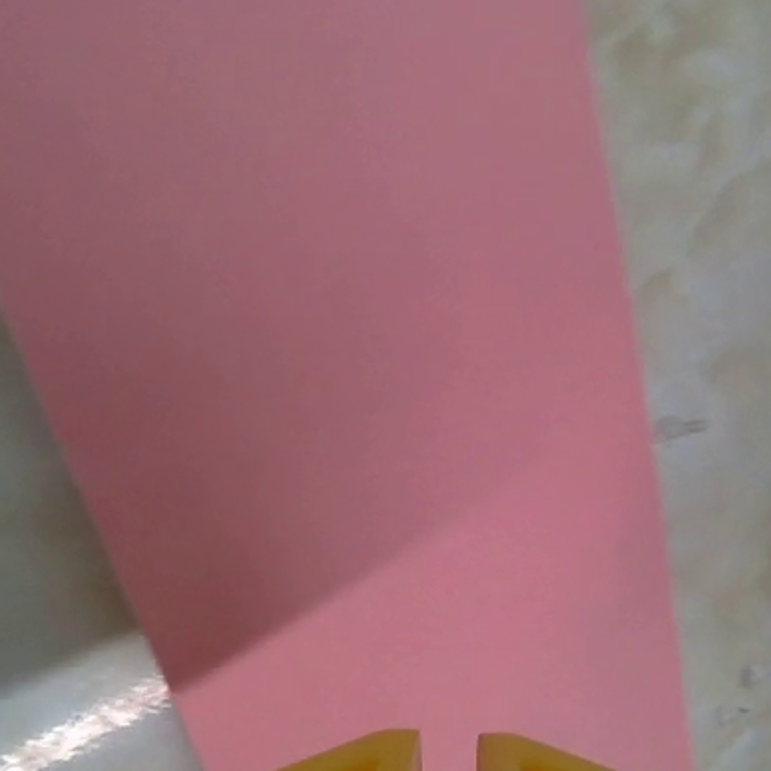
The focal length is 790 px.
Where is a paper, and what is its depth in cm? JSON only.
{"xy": [295, 246], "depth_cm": 11.0}
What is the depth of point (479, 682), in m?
0.15
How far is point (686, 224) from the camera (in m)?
0.14
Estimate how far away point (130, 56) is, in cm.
9.4
